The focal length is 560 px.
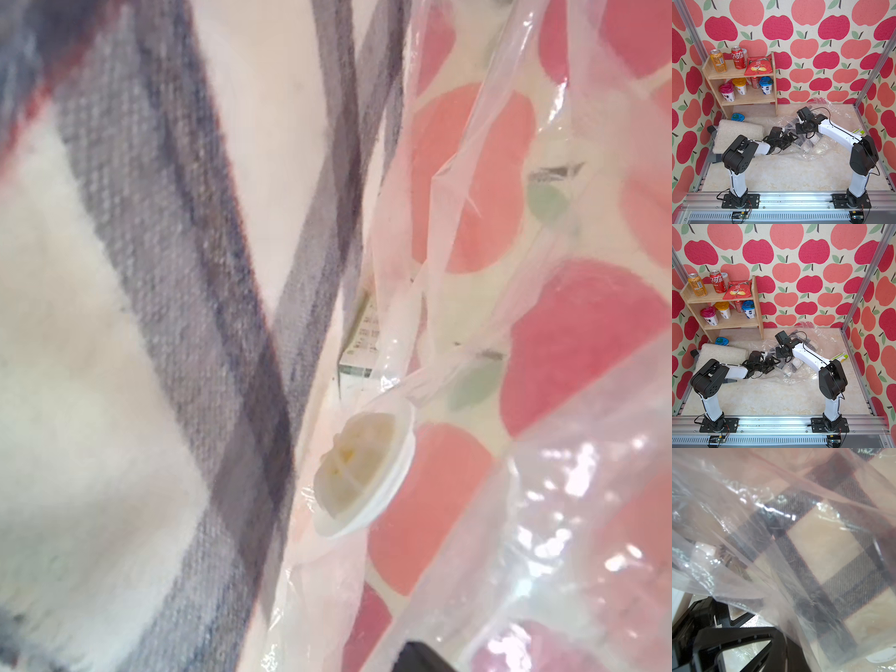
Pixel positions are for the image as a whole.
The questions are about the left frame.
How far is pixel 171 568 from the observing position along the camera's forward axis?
103 mm

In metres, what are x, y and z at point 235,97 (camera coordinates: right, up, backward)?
(-0.018, 0.041, -0.104)

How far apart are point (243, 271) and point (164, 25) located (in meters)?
0.05

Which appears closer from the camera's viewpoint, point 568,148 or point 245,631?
point 245,631

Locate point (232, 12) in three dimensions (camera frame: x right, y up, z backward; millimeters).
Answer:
(-18, 52, -98)

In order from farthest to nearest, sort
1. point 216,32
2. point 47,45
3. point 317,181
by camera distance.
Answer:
point 317,181 > point 216,32 > point 47,45

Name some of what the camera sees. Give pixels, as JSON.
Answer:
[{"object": "scarf", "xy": [41, 397]}]

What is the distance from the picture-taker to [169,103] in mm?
80

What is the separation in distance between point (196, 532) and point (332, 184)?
0.11 metres

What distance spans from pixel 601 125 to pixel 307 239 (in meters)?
0.58

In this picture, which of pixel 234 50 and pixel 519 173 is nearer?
pixel 234 50

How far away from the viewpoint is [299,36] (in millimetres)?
138

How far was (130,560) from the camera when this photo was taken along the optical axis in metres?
0.09

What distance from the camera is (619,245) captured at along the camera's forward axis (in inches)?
25.75

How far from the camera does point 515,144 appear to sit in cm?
67.6

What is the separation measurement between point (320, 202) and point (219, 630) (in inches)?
4.44

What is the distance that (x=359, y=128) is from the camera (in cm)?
22.3

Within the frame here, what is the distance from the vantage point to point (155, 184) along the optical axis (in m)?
0.08
